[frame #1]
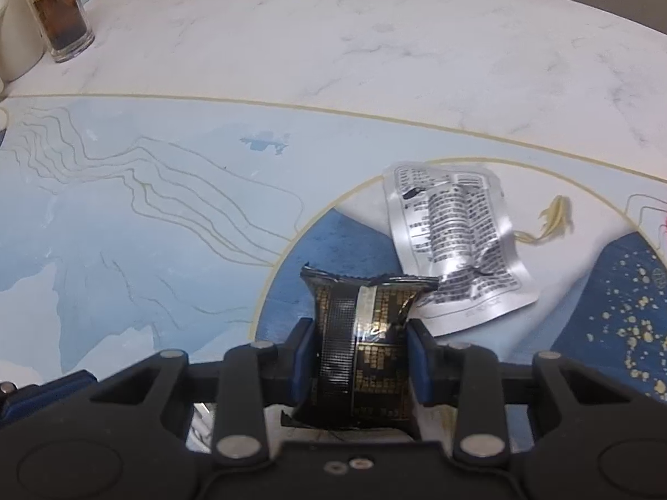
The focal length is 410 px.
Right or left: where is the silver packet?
right
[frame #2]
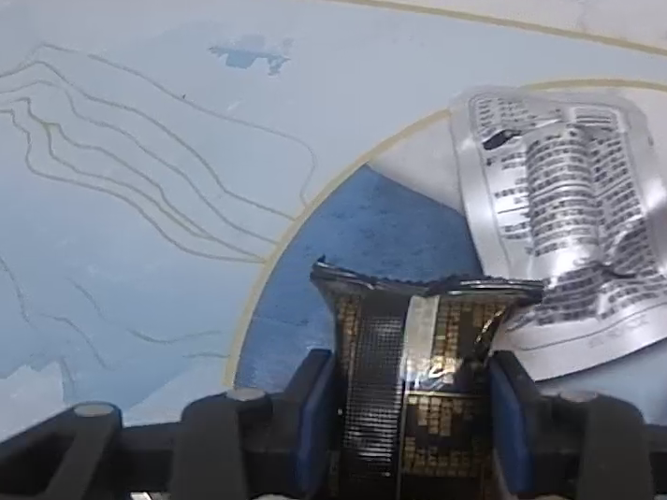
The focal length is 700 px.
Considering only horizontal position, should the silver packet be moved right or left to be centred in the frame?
left
